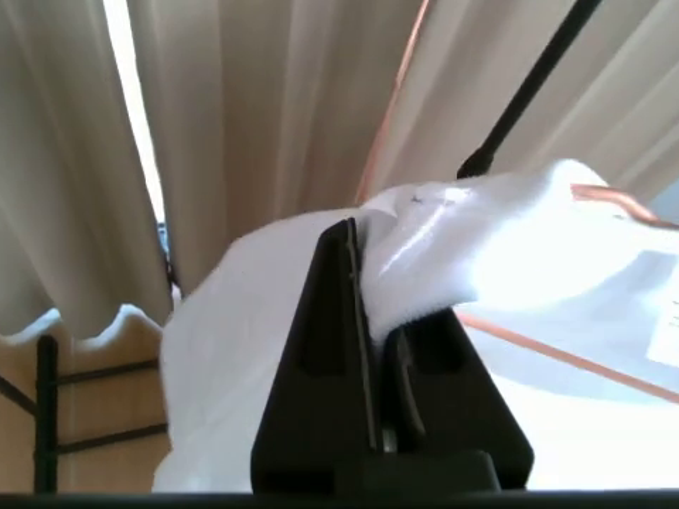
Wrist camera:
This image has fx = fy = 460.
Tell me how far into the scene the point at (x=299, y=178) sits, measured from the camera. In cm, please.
~92.7 cm
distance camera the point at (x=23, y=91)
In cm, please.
~57.6 cm
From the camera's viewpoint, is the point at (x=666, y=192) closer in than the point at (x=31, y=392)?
No
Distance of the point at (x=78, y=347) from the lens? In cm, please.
~111.9 cm
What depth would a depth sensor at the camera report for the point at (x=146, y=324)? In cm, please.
~118.6 cm
